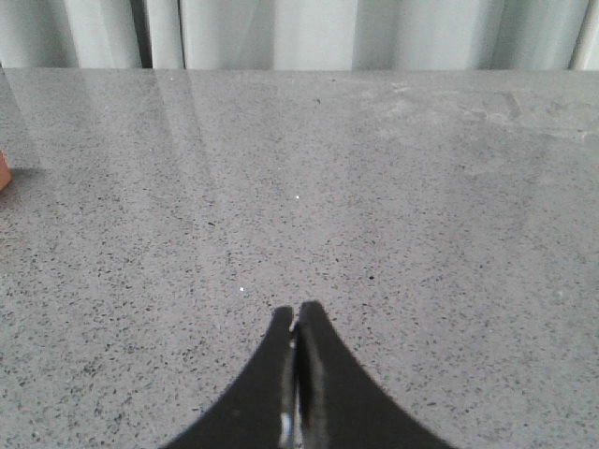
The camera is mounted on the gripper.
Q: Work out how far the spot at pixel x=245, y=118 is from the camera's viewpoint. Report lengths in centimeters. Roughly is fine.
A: 51 centimeters.
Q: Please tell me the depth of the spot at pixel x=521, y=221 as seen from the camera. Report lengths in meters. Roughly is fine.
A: 0.35 meters.
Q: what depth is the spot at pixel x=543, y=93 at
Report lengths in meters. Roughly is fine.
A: 0.56 meters.
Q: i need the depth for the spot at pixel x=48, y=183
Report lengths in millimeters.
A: 393 millimeters.
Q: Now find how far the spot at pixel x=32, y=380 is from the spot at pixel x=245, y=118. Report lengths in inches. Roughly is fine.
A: 13 inches.
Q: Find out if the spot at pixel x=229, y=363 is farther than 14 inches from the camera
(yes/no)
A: No.
